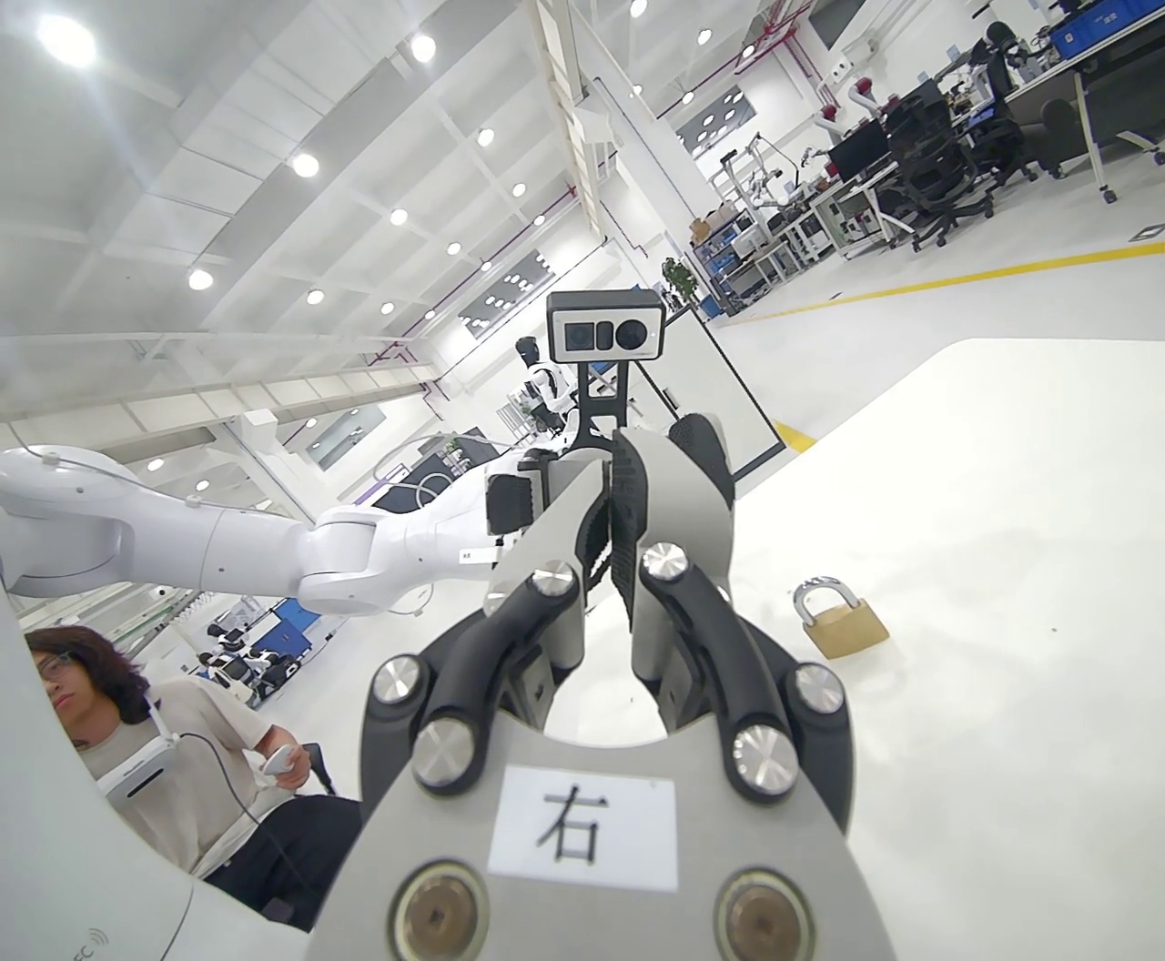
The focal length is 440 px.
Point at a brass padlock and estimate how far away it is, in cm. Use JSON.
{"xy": [847, 629], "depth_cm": 28.4}
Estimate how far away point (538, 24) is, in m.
3.34
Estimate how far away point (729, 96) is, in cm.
573.7
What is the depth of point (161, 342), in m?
3.67
